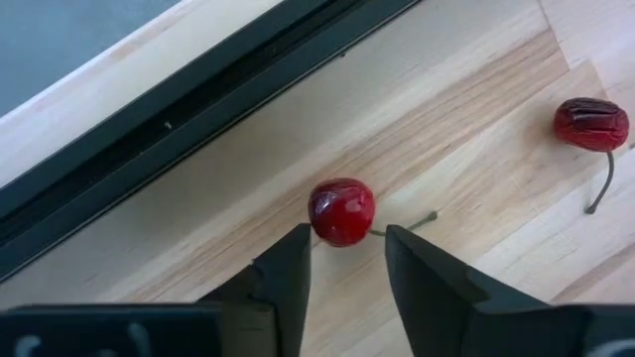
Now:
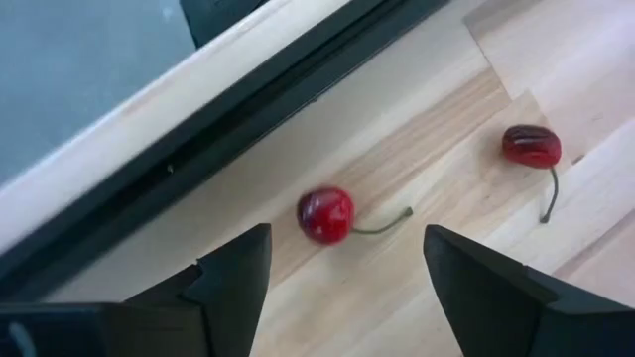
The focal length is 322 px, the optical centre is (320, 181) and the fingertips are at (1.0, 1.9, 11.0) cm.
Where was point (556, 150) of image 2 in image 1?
[623, 129]
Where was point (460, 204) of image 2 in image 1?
[498, 187]
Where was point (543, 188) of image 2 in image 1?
[594, 174]
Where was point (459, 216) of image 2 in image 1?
[496, 201]
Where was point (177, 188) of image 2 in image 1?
[172, 151]
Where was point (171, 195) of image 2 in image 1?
[164, 160]
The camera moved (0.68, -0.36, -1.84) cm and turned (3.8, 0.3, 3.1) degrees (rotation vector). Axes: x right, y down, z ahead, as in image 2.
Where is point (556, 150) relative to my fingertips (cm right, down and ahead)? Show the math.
Same point in image 1: (623, 129)
Lens distortion: small
Corrected for the turn = (623, 129) rotated by (-3.8, -0.3, -3.1) degrees = (614, 135)
Shift in x = 614 - 556 = 58 px
Pixels from centre = 614 - 320 = 294 px
Depth = (focal length * move right - pixels from centre * move ahead) / shift = (322 * 0.68 - 294 * (-1.84)) / 58 = (218.96 - (-540.96)) / 58 = 759.92 / 58 = 13.1 cm
Right of the camera = (x - centre x) * depth / focal length = (556 - 320) * 13.1 / 322 = 9.6 cm
Down from the camera = (y - centre y) * depth / focal length = (150 - 181) * 13.1 / 322 = -1.3 cm
Offset = (right, down, depth) - fingertips = (9.6, -1.3, 13.1) - (1.0, 1.9, 11.0) = (8.6, -3.2, 2.1) cm
Between the fingers? no
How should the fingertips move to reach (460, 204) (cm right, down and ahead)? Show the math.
Same point in image 1: (498, 187)
Lens distortion: small
Corrected for the turn = (498, 187) rotated by (-3.8, -0.3, -3.1) degrees = (497, 199)
Shift in x = 497 - 460 = 37 px
Pixels from centre = 497 - 320 = 177 px
Depth = (focal length * move right - pixels from centre * move ahead) / shift = (322 * 0.68 - 177 * (-1.84)) / 37 = (218.96 - (-325.68)) / 37 = 544.64 / 37 = 14.7 cm
Right of the camera = (x - centre x) * depth / focal length = (460 - 320) * 14.7 / 322 = 6.4 cm
Down from the camera = (y - centre y) * depth / focal length = (204 - 181) * 14.7 / 322 = 1.0 cm
Offset = (right, down, depth) - fingertips = (6.4, 1.0, 14.7) - (1.0, 1.9, 11.0) = (5.4, -0.9, 3.7) cm
Between the fingers? no
